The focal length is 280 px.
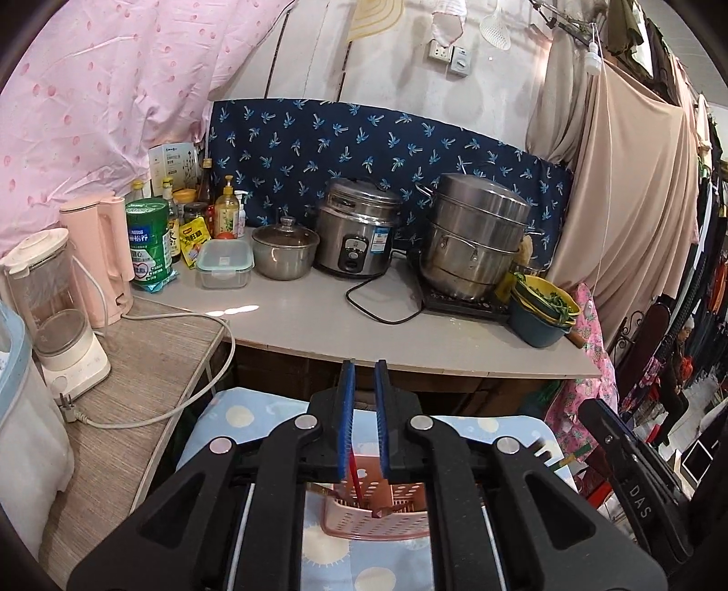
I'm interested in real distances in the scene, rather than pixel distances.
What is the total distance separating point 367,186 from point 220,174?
58.9 cm

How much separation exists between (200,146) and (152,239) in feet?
1.893

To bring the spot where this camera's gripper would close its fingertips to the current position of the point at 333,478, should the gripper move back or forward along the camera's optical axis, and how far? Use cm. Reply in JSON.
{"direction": "back", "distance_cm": 6.8}

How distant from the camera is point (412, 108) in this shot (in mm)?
885

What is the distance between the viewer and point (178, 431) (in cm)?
33.8

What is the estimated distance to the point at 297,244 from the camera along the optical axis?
697 millimetres

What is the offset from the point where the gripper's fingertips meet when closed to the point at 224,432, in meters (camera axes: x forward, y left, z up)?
(0.227, 0.218, -0.179)

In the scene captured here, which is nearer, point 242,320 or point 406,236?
point 242,320

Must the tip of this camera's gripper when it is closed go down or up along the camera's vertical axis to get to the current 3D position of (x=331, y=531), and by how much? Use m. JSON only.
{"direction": "down", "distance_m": 0.261}

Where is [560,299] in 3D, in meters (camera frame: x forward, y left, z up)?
(0.625, -0.533, -0.013)

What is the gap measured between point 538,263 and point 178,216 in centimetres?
127.1

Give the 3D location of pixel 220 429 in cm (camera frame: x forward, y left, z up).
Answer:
(36.0, 22.6, -21.1)

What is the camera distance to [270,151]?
87.1 cm

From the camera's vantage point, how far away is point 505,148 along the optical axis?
0.849 m

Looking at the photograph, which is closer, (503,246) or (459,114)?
(503,246)

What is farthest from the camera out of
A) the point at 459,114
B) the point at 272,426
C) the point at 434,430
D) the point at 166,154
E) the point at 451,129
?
the point at 459,114

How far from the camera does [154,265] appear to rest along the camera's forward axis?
1.698 ft

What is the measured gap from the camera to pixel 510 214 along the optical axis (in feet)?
2.008

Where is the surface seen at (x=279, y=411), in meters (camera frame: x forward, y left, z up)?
(0.425, 0.143, -0.195)

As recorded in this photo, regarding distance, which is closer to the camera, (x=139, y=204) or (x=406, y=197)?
(x=139, y=204)

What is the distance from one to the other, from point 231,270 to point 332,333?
0.912ft

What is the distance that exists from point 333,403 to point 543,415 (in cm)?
107.9

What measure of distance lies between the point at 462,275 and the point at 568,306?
33.6 cm

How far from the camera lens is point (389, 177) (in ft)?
3.011

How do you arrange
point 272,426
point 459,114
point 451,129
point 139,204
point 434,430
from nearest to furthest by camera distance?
point 434,430, point 272,426, point 139,204, point 451,129, point 459,114

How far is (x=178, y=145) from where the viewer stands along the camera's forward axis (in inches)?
26.77

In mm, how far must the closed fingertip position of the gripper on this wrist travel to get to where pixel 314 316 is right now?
504
